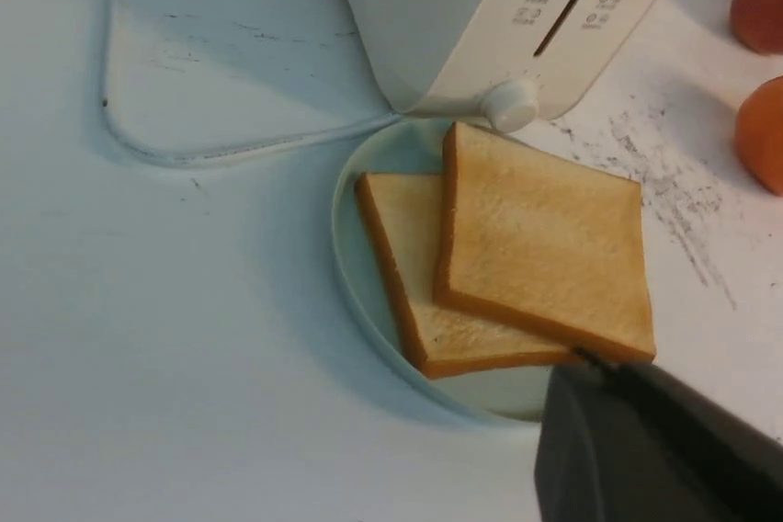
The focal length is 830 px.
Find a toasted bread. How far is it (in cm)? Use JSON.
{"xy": [539, 269], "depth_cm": 42.4}
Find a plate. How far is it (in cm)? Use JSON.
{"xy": [502, 393], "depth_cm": 41.0}
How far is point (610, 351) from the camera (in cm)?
41.5
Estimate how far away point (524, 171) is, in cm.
46.4
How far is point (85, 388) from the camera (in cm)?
34.6
